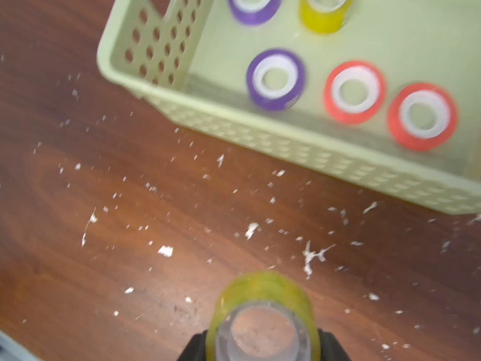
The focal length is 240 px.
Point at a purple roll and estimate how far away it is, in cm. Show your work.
Position in the image: (274, 100)
Opposite edges: (275, 49), (275, 111)
Apparent span = 111 − 49 = 62 px
Real span ≈ 5.8 cm
Distance from the camera = focal length × real span ÷ apparent span = 240 × 5.8 ÷ 62 = 22.5 cm
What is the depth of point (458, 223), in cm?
21.3
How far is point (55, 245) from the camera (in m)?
0.247
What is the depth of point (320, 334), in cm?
8.9
